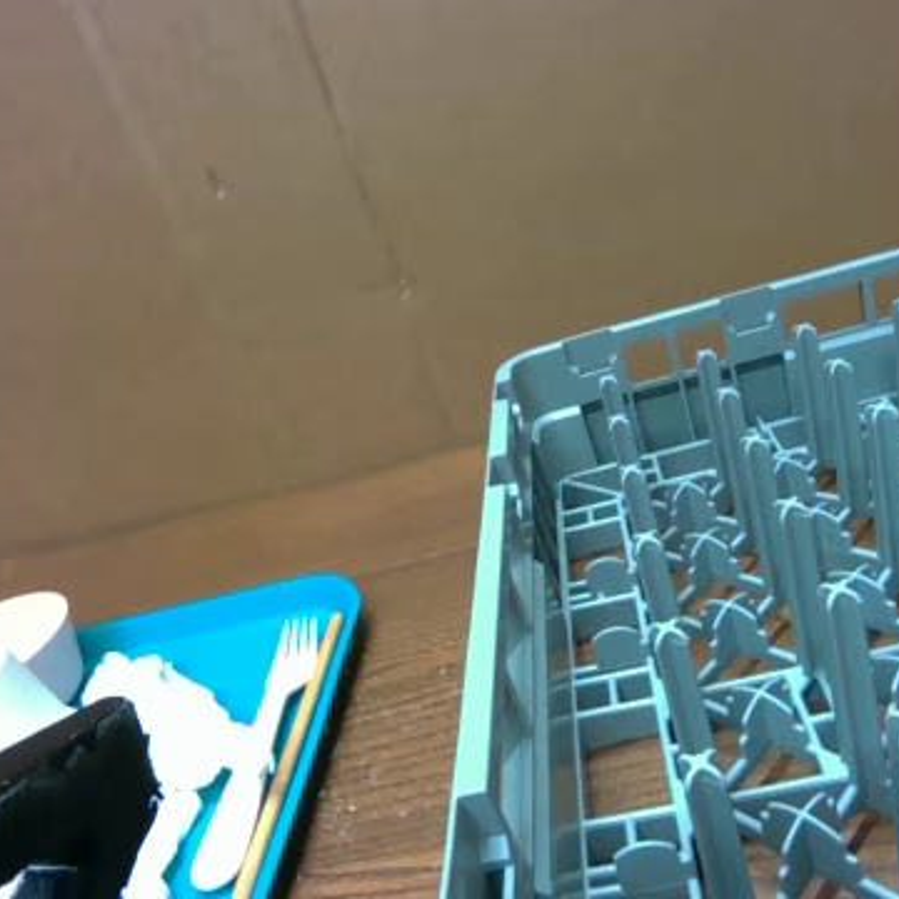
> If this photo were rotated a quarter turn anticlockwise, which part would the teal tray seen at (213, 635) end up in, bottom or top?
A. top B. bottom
B.
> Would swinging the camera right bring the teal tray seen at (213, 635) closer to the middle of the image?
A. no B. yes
A.
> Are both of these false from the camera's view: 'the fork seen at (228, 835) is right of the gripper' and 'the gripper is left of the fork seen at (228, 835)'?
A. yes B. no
A.
